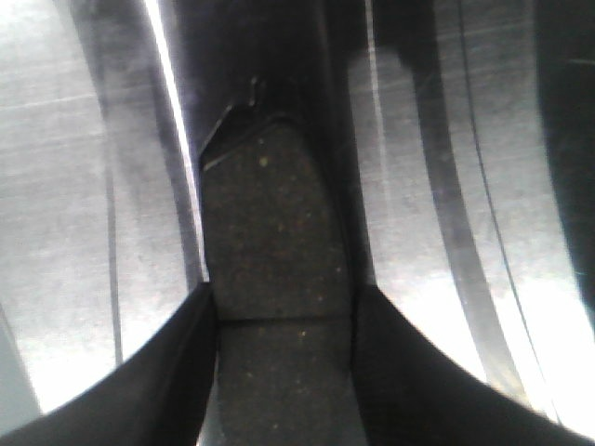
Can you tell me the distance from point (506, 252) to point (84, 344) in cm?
12.2

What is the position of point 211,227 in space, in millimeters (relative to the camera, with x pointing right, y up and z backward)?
(-17, -6, -107)

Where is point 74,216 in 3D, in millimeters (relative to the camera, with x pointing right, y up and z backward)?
(-55, -3, -121)

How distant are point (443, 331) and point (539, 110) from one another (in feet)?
0.218

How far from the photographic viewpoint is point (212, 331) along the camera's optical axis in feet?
0.362

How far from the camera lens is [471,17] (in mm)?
107

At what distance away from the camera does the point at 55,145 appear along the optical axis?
0.115m

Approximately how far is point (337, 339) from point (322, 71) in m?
0.066

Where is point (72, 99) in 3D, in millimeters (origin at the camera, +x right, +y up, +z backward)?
(-51, 25, -111)

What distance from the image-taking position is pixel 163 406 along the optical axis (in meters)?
0.068

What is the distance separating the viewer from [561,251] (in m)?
0.127

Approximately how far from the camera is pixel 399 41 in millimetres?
109

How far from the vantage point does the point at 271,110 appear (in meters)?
0.108

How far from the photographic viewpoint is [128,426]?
6.1 centimetres

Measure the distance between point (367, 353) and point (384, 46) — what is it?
7.1 cm

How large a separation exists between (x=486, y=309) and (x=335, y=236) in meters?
0.058

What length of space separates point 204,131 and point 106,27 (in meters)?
0.032

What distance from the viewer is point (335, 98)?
114 millimetres
